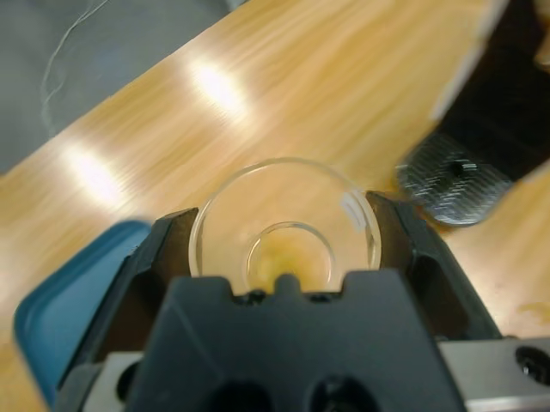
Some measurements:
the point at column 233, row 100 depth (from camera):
30.6 cm
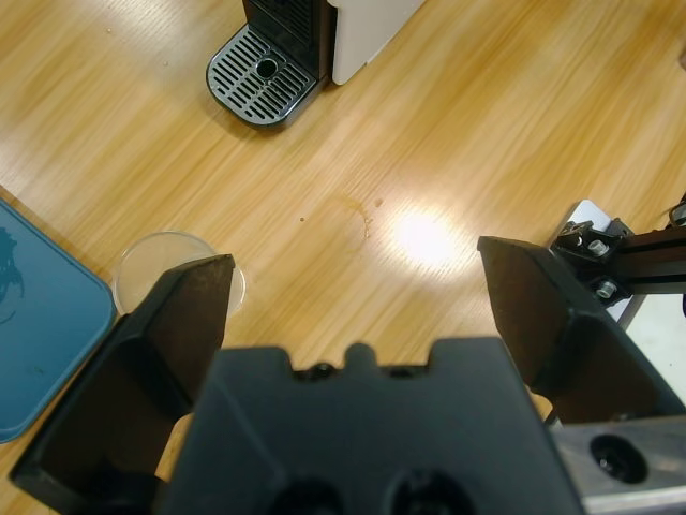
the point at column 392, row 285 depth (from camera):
31.9 cm
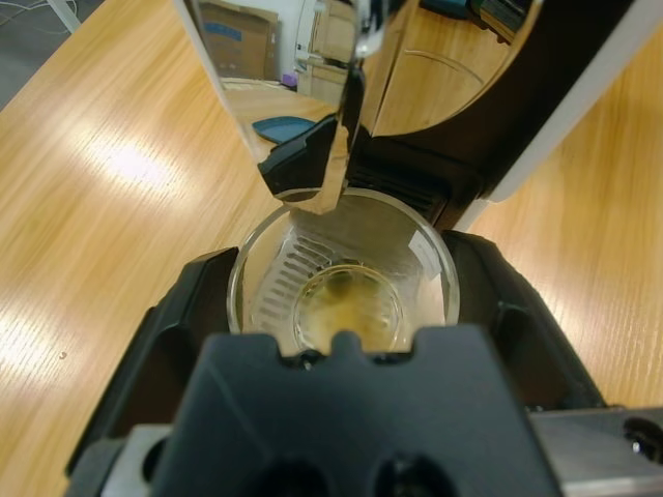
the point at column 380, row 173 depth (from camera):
10.4 cm
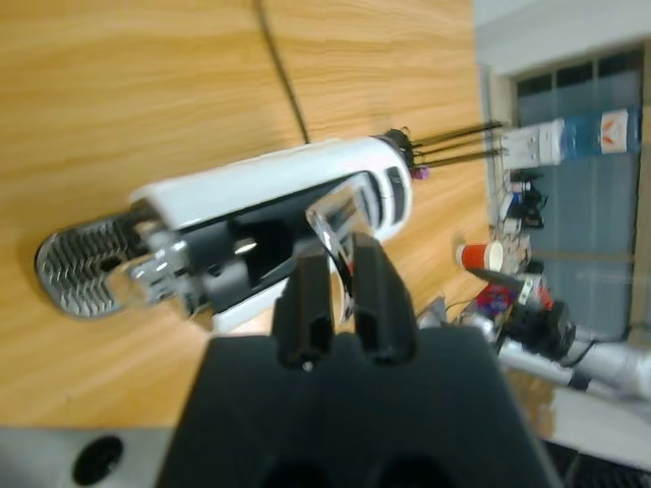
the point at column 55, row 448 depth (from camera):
28.2 cm
